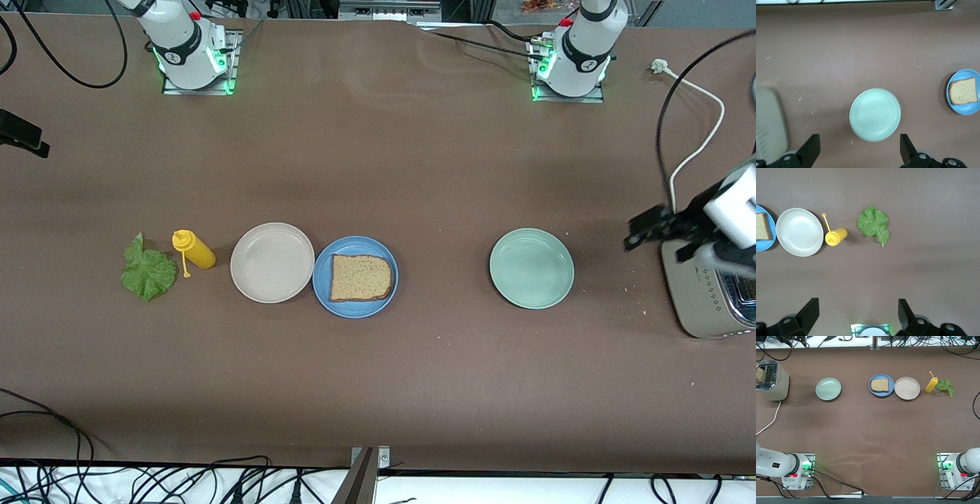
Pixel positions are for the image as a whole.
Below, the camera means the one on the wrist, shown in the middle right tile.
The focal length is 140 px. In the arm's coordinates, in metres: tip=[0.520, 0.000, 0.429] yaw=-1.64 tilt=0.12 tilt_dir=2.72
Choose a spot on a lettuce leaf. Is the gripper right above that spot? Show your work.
Lettuce leaf: pixel (873, 224)
Going straight down, the gripper lands at: (869, 243)
Gap right in the image ≈ 0.016 m
Gap up in the image ≈ 0.080 m
Image right, in the arm's axes = (cos(yaw), sin(yaw)) = (cos(-1.64), sin(-1.64)) = (-0.069, -0.998)
Image up, in the arm's axes = (-sin(yaw), cos(yaw)) = (0.998, -0.069)
Move = gap right × image right + gap up × image up = 0.016 × (-0.069, -0.998) + 0.080 × (0.998, -0.069) = (0.079, -0.021) m
Target = tip + move = (0.520, 0.000) + (0.079, -0.021) = (0.599, -0.021) m
Distance to move = √(0.079² + (-0.021)²) = 0.082 m
Lined up (within 0.02 m)? 0.082 ≥ 0.02, so no
